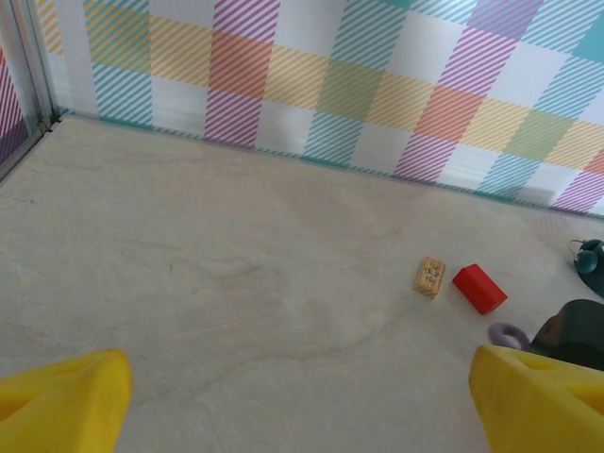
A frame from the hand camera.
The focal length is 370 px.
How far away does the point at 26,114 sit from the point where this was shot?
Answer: Relative to the camera, the point at 26,114 sits at a depth of 569 mm.
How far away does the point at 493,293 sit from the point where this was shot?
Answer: Relative to the camera, the point at 493,293 sits at a depth of 472 mm.
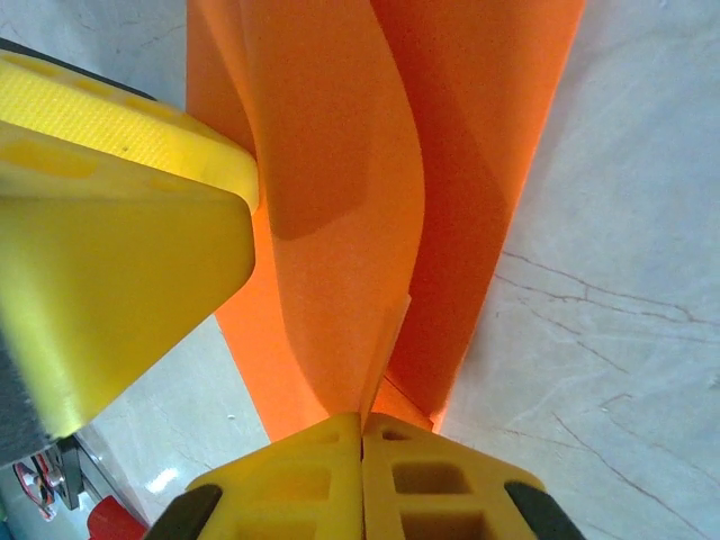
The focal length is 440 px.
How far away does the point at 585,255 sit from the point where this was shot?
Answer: Relative to the camera, the point at 585,255 sits at a depth of 66 mm.
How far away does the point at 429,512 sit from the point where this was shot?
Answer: Relative to the camera, the point at 429,512 sits at a depth of 59 mm.
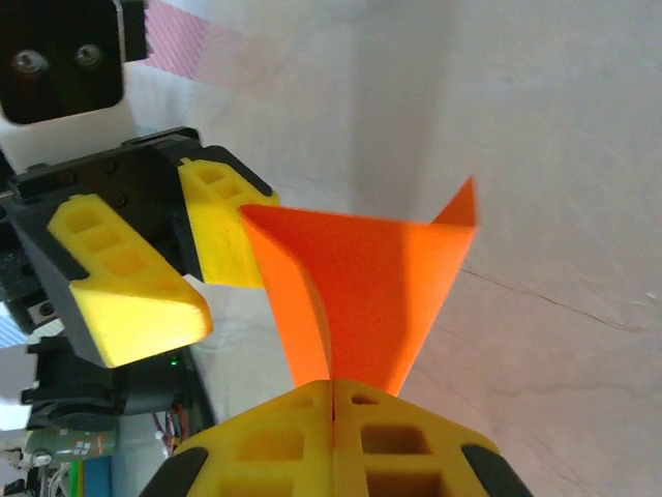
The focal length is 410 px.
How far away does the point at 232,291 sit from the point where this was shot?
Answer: Relative to the camera, the point at 232,291 sits at a depth of 382 mm.
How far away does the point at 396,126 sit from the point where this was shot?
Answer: Relative to the camera, the point at 396,126 sits at a depth of 219 mm.
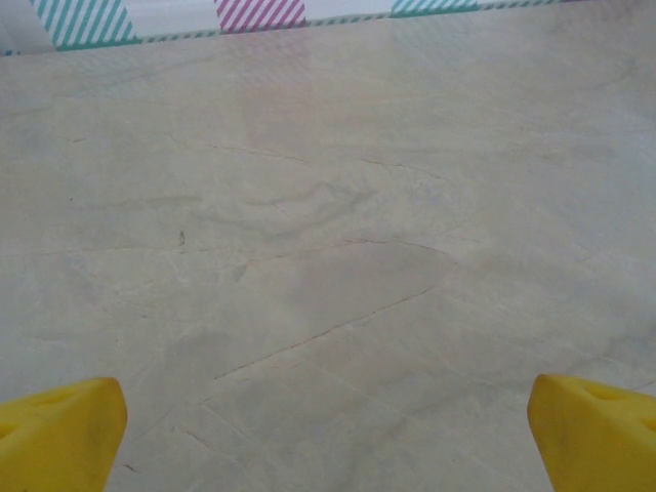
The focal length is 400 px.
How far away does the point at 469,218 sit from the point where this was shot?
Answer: Relative to the camera, the point at 469,218 sits at a depth of 204 mm.
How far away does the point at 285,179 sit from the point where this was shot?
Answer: Relative to the camera, the point at 285,179 sits at a depth of 234 mm.
